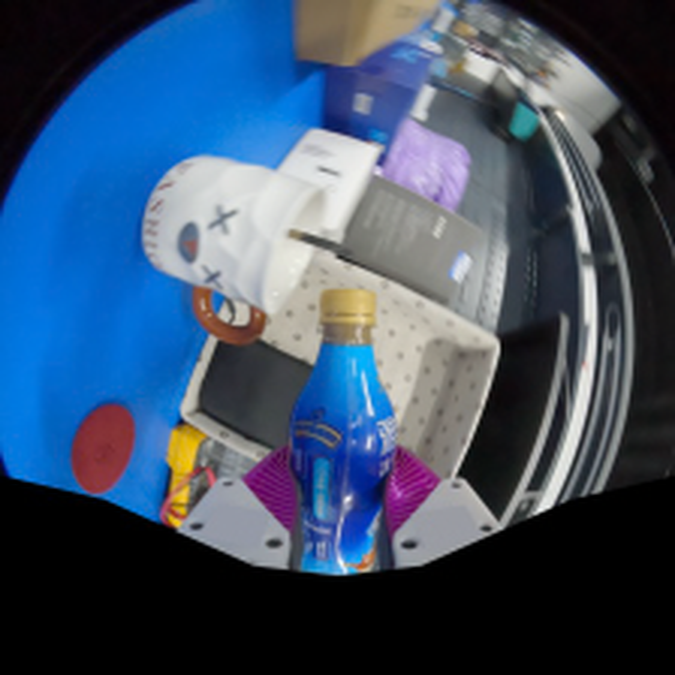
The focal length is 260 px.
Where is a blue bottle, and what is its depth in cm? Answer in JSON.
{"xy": [342, 426], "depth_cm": 9.6}
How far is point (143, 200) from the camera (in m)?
0.101
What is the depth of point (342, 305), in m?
0.105
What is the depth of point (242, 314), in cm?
33.0
